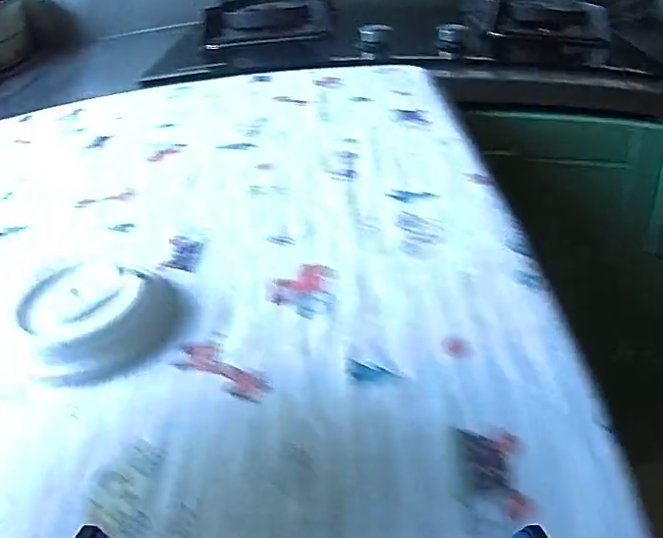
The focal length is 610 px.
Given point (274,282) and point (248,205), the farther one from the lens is point (248,205).
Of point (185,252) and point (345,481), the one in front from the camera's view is point (345,481).
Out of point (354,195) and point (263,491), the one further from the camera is point (354,195).
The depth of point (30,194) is 45.5 cm.
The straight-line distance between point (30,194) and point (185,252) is 19.9 cm.
